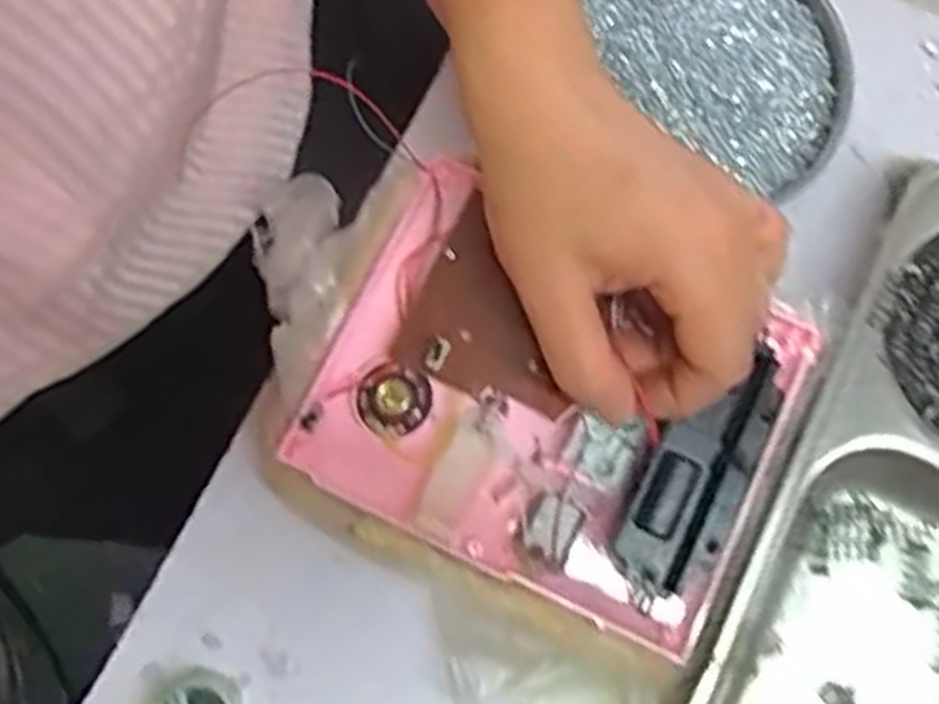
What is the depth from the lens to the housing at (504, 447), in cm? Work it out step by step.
Edge pixels: (349, 306), (749, 495)
Real size across the view ≈ 16.2 cm
Size in pixels = √((749 − 349)² + (495 − 306)²) = 442 px
Focal length ≈ 980 px
Distance from the camera = focal length × real size ÷ size in pixels = 980 × 16.2 ÷ 442 = 35.9 cm
